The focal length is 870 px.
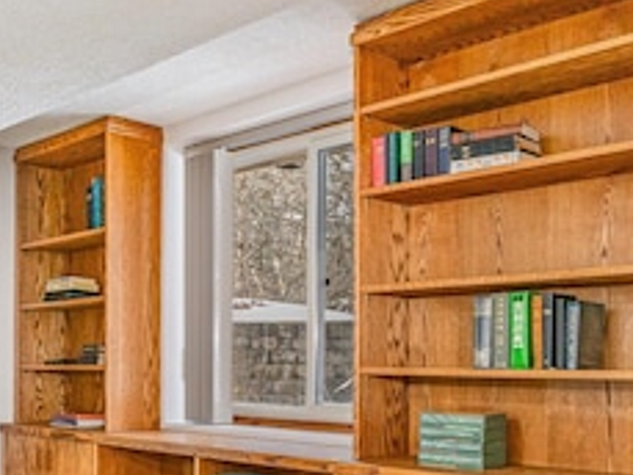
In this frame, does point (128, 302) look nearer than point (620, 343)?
No

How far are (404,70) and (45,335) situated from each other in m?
2.18

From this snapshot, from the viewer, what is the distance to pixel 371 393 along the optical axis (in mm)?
2522

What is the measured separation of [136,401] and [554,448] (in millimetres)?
1798

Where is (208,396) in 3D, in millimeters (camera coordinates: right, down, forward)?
(-463, 678, 3601)

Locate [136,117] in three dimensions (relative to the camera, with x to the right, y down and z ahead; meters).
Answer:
(-0.75, -0.48, 3.58)

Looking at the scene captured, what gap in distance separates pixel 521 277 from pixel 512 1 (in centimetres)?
71

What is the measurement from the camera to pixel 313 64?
3.06 m

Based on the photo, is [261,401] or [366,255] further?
[261,401]

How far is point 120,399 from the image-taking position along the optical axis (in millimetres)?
3423

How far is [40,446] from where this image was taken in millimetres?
3523

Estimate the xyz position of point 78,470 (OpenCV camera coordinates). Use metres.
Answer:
(-0.95, 0.93, 3.30)

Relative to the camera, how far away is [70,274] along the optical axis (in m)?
4.00

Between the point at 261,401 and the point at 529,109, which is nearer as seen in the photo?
the point at 529,109

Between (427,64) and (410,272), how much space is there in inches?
24.6

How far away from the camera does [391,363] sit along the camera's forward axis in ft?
8.45

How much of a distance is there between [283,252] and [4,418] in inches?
60.1

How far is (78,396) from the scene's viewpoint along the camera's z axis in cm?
393

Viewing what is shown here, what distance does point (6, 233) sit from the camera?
3941mm

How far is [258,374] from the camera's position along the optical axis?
11.6ft

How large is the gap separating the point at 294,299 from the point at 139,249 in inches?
27.6
